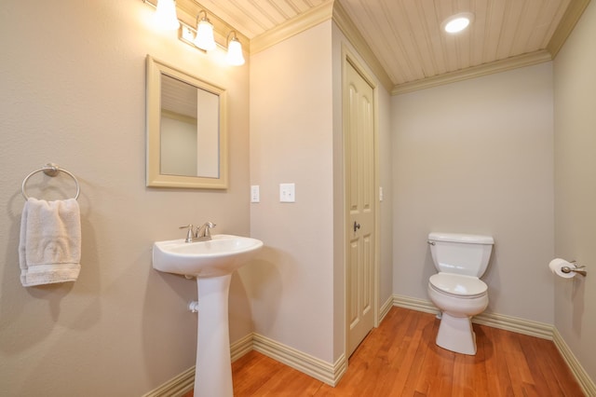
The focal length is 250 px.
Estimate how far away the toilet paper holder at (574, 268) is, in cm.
141.2
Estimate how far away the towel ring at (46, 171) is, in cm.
98.4
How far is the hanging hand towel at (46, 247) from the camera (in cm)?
92.1
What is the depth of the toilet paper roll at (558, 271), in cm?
147.8
